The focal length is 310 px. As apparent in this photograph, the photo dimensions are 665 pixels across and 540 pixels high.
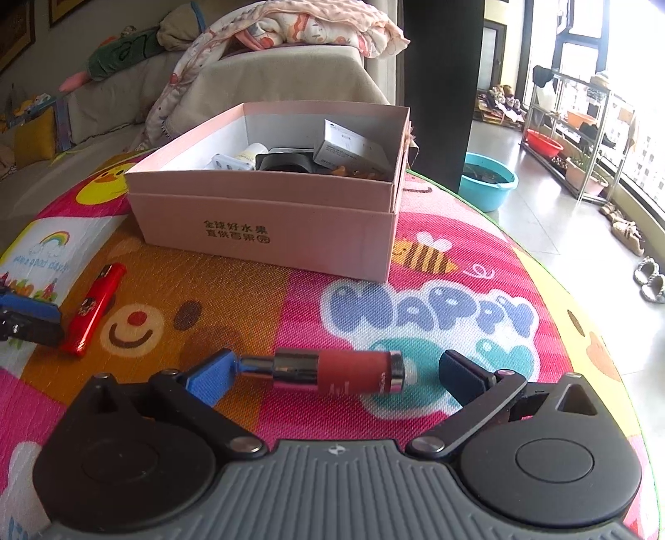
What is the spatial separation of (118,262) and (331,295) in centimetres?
16.7

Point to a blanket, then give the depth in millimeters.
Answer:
[290, 29], 358 millimeters

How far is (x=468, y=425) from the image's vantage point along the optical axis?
6.0 cm

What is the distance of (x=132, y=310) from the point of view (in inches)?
6.80

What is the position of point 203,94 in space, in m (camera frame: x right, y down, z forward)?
(-0.202, -0.282, 0.380)

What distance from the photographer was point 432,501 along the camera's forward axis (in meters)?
0.040

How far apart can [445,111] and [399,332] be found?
0.921m

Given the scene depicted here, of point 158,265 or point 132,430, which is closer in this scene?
point 132,430

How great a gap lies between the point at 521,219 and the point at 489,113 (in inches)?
74.07

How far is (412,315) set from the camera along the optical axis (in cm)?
17.1

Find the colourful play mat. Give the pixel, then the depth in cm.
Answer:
(437, 315), 17.1 cm

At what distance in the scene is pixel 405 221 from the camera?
0.237 metres

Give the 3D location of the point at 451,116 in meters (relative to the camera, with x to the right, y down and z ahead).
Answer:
(0.369, -0.520, 0.844)

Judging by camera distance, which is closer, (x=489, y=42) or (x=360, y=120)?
(x=360, y=120)

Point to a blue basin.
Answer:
(491, 182)

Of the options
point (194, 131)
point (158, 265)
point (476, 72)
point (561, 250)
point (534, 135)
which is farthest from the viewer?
point (534, 135)

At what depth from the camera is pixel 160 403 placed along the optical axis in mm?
74

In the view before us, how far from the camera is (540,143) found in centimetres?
184.6

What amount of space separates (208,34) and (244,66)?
18.5 centimetres

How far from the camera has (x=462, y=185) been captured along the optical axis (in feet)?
3.732
